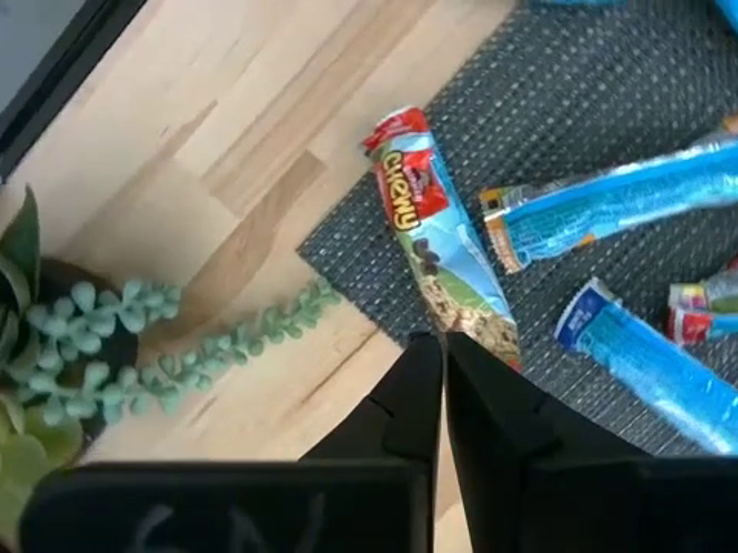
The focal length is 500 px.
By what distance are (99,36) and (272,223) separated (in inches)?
4.56

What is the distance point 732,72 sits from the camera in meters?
0.211

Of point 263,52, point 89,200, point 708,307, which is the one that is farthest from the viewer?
point 89,200

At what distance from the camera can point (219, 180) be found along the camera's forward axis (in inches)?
9.56

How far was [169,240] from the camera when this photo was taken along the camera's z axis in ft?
0.822

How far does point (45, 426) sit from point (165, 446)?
74 millimetres

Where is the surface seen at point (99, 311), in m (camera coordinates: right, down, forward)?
(-0.104, 0.013, 0.200)

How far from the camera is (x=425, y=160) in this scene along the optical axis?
0.698ft

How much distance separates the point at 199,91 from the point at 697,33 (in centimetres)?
22.6

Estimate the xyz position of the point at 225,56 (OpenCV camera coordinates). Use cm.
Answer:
(-6.5, -10.1, 23.2)

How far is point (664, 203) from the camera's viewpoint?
0.201 metres

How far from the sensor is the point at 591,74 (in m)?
0.217

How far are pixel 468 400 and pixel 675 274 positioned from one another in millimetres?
196

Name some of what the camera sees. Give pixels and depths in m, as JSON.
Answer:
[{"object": "small green plant", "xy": [6, 354], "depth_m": 0.184}]

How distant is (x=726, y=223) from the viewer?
221 mm

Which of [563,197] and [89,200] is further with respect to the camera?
[89,200]

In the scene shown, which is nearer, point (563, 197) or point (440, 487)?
point (563, 197)

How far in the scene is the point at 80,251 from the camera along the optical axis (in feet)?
0.840
